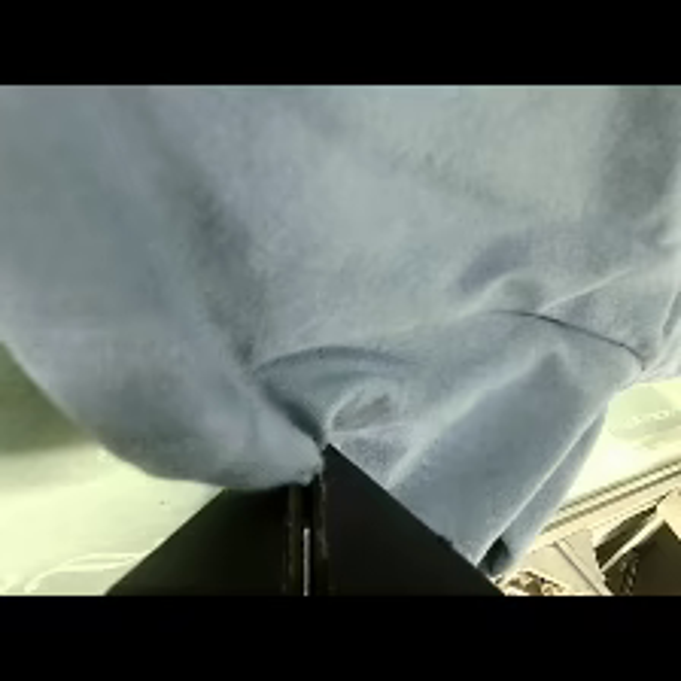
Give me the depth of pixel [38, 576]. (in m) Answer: 0.155
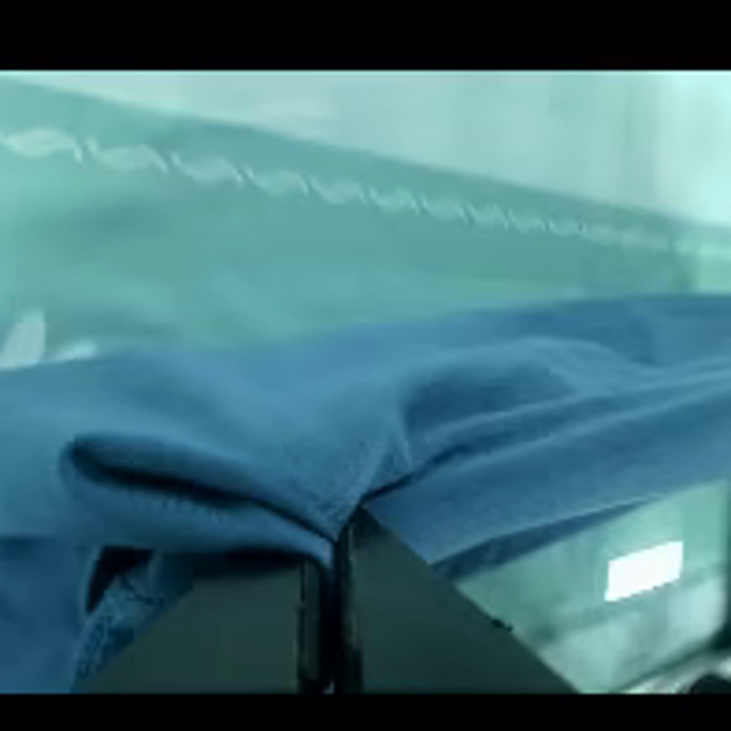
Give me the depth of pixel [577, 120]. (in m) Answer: 0.523
